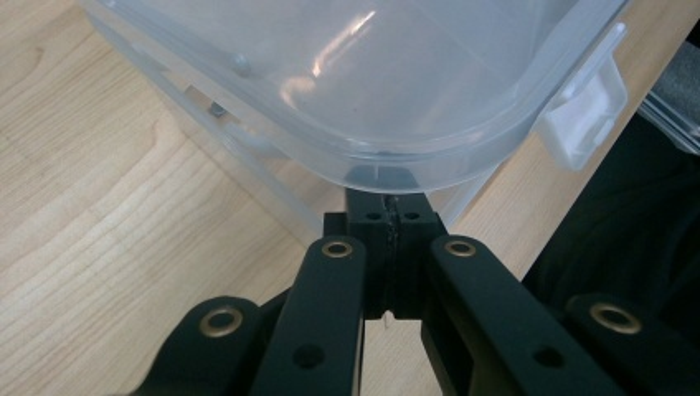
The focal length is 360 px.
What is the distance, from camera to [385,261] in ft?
0.29

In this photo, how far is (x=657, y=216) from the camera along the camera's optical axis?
30.2cm

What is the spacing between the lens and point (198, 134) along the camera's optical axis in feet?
0.78

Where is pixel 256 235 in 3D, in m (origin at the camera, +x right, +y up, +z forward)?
(-0.060, -0.024, 0.229)

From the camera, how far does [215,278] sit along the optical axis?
21.9cm

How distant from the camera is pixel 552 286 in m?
0.30

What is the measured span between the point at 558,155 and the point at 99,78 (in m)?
0.30

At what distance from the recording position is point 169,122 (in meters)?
0.24

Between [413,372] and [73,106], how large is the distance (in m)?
0.28

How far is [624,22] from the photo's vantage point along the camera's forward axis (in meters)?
0.33

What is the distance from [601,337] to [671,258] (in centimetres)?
29.4

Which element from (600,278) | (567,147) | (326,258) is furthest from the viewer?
(600,278)

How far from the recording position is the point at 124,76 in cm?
24.7

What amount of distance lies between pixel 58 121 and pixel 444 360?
27.7cm

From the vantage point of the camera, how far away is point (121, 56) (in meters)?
0.25

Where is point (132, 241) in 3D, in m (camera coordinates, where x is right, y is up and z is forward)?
(-0.133, -0.027, 0.218)

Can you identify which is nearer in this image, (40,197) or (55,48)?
(40,197)

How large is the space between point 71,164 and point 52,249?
0.06 meters

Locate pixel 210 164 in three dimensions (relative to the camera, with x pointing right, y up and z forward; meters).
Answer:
(-0.093, 0.023, 0.239)

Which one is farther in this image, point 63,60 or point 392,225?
point 63,60

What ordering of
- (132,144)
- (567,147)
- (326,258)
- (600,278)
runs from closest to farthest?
(326,258)
(567,147)
(132,144)
(600,278)

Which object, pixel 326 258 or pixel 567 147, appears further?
pixel 567 147

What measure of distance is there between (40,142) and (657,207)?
1.577 feet
